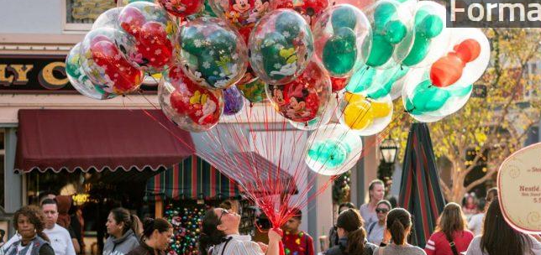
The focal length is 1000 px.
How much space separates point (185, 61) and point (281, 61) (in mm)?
713

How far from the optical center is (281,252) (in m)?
7.79

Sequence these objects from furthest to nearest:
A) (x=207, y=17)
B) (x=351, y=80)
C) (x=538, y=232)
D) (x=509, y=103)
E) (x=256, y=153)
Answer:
(x=509, y=103) → (x=256, y=153) → (x=351, y=80) → (x=207, y=17) → (x=538, y=232)

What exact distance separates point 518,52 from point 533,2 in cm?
1642

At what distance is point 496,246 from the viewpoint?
697 centimetres

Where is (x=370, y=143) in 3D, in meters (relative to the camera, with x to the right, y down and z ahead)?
(1.57, 0.25, 15.86)

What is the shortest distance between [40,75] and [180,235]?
313cm

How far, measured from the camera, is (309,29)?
693cm

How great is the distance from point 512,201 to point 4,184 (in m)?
9.59

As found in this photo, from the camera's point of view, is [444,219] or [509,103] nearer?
[444,219]

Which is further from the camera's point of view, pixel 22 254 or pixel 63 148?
pixel 63 148

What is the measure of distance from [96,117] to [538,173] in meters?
8.94

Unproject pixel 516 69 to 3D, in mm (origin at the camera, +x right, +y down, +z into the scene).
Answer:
(5452, -1295, 22306)

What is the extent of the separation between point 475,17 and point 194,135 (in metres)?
9.30

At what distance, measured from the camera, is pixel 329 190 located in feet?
48.4

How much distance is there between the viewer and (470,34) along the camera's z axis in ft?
27.1

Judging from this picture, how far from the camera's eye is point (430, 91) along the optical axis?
8.21 meters

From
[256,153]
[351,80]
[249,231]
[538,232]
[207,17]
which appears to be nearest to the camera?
[538,232]

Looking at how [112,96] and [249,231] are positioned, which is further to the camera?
[249,231]

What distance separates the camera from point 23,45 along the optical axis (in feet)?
45.1

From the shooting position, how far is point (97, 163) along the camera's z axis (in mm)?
13173

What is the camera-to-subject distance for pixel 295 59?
6808mm

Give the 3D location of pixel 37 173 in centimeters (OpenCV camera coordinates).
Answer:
(-334, 66, 1433)
